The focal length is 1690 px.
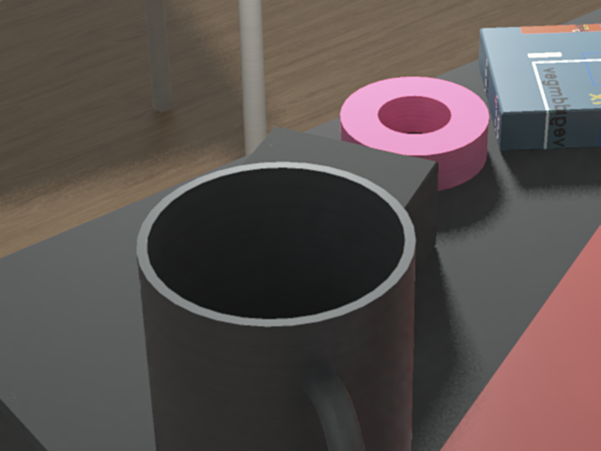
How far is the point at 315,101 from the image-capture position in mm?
2475

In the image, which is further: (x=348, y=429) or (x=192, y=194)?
(x=192, y=194)

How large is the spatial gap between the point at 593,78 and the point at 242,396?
32.7 cm

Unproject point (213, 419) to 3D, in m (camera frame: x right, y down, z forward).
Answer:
(-0.025, 0.056, 0.489)

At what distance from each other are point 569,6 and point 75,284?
212.5 cm

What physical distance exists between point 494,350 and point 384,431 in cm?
13.3

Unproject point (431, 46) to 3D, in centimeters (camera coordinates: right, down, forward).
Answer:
(20.2, -27.6, 259.8)

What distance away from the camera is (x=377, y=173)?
0.654m

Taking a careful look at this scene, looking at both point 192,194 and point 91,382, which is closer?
point 192,194

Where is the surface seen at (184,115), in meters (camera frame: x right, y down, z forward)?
(-0.169, -0.160, 2.451)

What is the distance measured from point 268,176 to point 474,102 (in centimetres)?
22.8

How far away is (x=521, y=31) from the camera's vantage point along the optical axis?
2.575ft

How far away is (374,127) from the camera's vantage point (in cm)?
72.2

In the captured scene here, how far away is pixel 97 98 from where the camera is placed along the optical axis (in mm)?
2496

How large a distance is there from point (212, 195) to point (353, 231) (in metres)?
0.046

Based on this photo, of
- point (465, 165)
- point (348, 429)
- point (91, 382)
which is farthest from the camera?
point (465, 165)

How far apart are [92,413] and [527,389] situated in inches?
6.18

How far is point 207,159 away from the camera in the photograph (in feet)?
7.724

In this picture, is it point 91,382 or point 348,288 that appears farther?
point 91,382

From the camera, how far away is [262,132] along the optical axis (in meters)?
2.072

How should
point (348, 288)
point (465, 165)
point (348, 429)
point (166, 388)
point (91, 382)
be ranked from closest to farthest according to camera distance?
point (348, 429) < point (166, 388) < point (348, 288) < point (91, 382) < point (465, 165)

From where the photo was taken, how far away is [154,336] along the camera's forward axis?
49.2 cm

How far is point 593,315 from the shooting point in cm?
64.4
